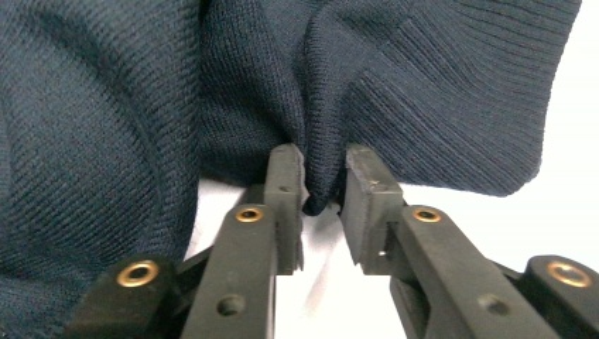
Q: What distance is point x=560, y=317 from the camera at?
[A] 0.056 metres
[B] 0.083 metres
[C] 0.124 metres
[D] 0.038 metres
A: A
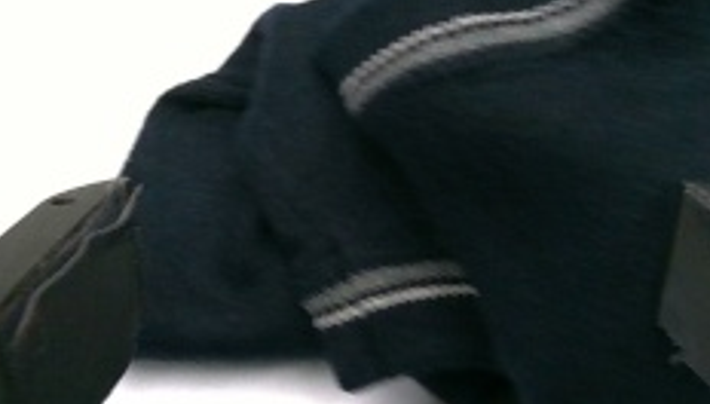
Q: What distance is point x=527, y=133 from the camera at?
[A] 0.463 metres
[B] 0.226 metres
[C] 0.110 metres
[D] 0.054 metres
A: C
